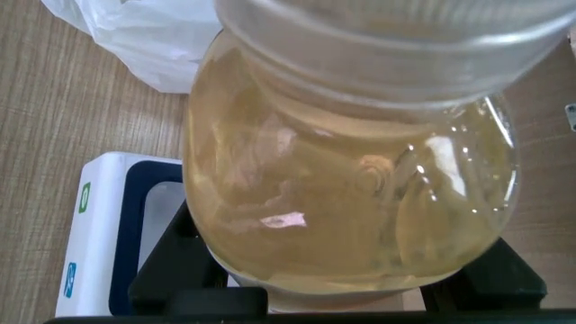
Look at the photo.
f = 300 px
The spot at (199, 13) appears at a camera distance of eighteen centimetres.
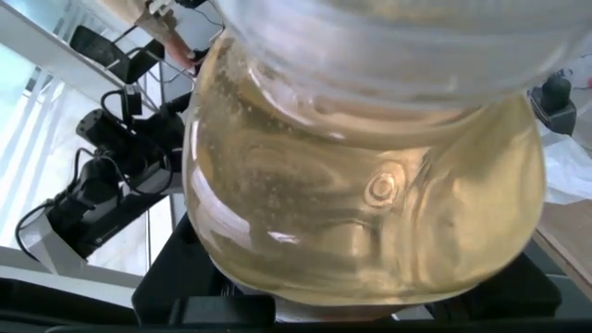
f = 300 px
The spot at (561, 100) appears at a camera distance of forty-three centimetres.
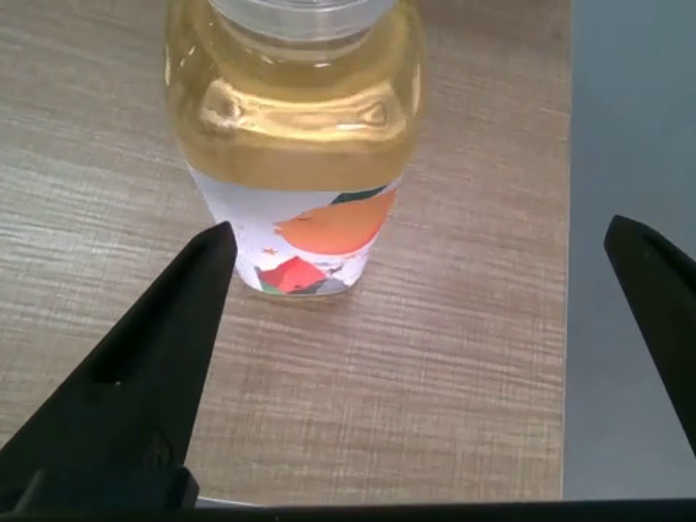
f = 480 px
The spot at (134, 215) appears at a camera distance of twenty-three centimetres.
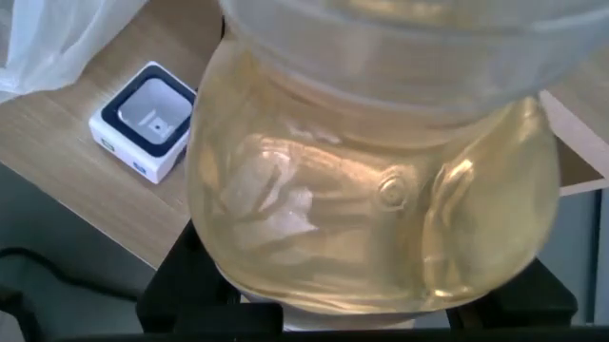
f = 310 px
The spot at (117, 35) appears at a camera distance of forty-three centimetres.
